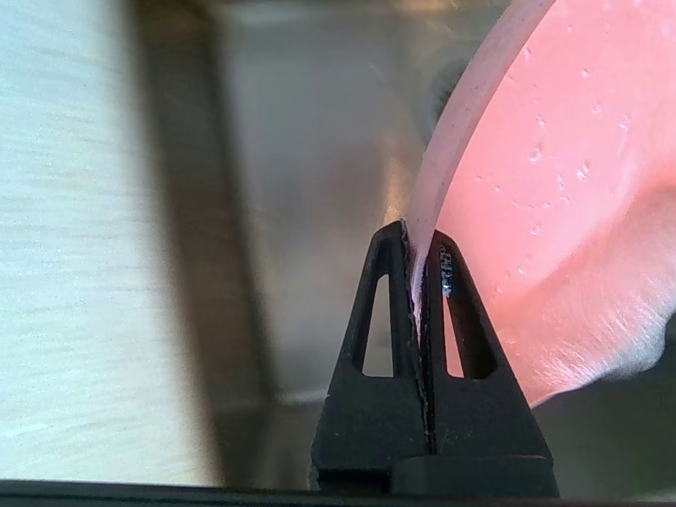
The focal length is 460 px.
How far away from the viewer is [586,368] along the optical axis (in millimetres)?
192

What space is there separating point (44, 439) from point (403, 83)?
1.283 feet

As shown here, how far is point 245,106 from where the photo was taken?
1.431ft

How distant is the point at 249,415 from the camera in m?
0.354

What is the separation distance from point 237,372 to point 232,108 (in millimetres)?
243

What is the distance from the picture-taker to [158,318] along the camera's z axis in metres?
0.235

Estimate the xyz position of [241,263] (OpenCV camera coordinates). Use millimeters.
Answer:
(-85, 8, 416)

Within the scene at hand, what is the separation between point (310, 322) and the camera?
464 millimetres

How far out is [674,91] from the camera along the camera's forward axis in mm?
176

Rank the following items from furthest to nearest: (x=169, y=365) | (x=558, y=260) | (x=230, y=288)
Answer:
(x=230, y=288)
(x=169, y=365)
(x=558, y=260)

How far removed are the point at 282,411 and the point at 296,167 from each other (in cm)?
23.6

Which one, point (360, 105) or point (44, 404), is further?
point (360, 105)

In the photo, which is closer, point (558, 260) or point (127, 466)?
point (558, 260)

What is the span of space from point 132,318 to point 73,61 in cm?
12.2

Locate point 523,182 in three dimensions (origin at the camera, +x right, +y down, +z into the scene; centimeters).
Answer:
(7.0, -2.7, 17.1)

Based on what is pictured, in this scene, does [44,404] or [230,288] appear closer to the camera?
[44,404]

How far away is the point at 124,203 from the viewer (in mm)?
227

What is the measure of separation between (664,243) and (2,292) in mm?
309

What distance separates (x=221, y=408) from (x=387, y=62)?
34.0 centimetres

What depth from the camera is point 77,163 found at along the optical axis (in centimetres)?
22.3

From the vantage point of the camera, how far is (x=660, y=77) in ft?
0.562

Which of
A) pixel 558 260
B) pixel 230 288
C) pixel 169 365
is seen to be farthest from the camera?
pixel 230 288

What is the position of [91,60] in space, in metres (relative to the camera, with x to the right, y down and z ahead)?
(-0.113, -0.089, 0.219)
